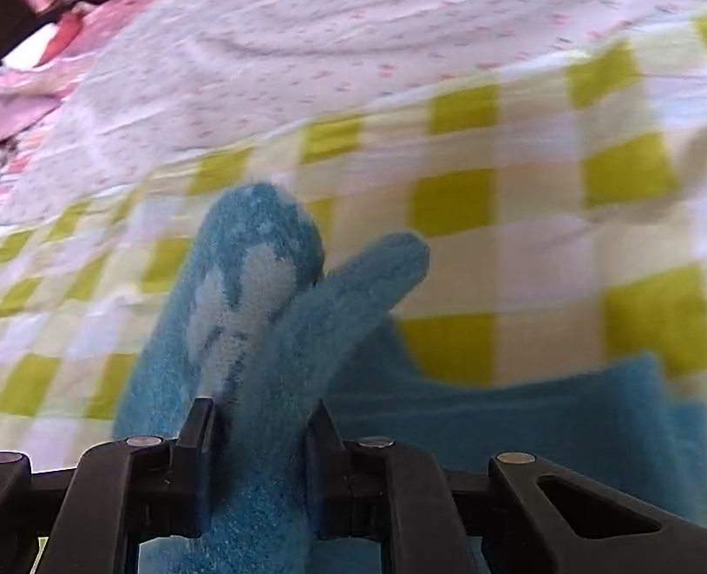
Point [83, 480] — depth, in inches? Tell me briefly.
Answer:
3.1 inches or so.
What distance separates point [516, 275] from the camera, in inches? Answer in a sentence.
Answer:
Point [516, 275] sits about 13.6 inches away.
Work out how far point [409, 221] is from the camera's viewpoint. Use inches. Tell me briefly.
Answer:
15.8 inches.
does the camera sit more than 50 inches from point [75, 208]
Answer yes or no.
Answer:
No.
What distance separates point [250, 295] from the camera, in inches? Tell me briefly.
Answer:
5.9 inches from the camera.
How far from the camera would you say point [463, 58] is, in inches? Answer in a sentence.
Answer:
It's 20.3 inches away.
